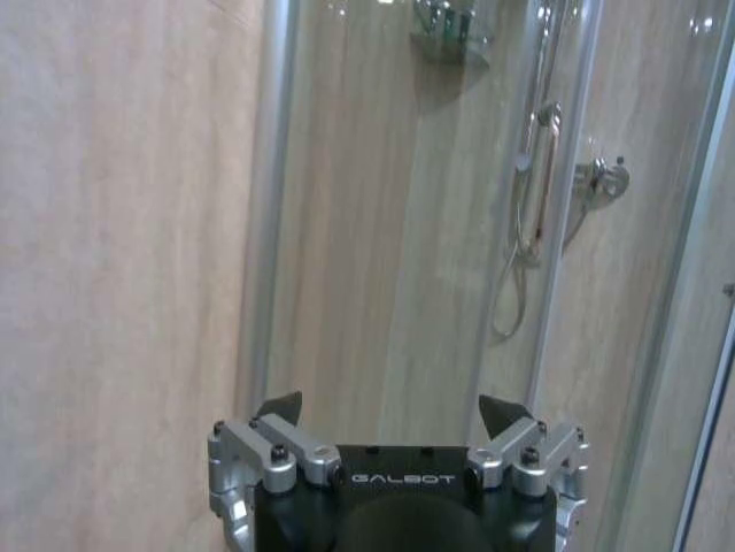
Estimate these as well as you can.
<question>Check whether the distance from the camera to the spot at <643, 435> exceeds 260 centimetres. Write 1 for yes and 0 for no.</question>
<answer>0</answer>
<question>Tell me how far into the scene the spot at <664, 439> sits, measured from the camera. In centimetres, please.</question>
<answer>116.7</answer>
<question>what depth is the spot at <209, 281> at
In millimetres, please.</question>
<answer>549</answer>
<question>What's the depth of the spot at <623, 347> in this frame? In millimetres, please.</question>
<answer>1187</answer>
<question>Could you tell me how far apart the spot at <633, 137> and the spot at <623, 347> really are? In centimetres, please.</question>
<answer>49.1</answer>
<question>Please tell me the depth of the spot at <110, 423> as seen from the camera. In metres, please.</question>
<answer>0.451</answer>
